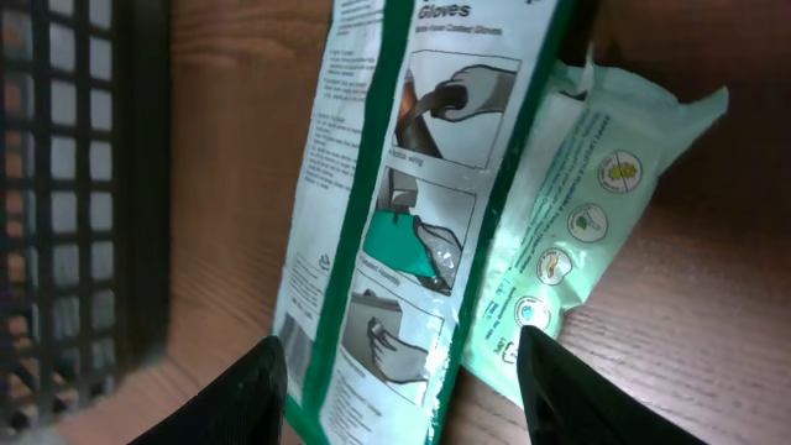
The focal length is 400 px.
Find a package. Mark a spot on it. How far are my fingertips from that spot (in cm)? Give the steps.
Where the fingertips would meet: at (391, 368), depth ~ 9.5 cm
Package: at (635, 129), depth ~ 12.0 cm
Ahead = object depth - fingertip depth = 12.0 - 9.5 = 2.5 cm
Right of the fingertips ~ 7.4 cm
Down from the fingertips ~ -6.2 cm
Distance = sqrt(ahead**2 + right**2 + down**2) = sqrt(2.5**2 + 7.4**2 + (-6.2)**2) = 10.0 cm
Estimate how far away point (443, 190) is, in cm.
14.7
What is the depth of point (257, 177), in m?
0.268
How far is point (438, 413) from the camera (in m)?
0.154
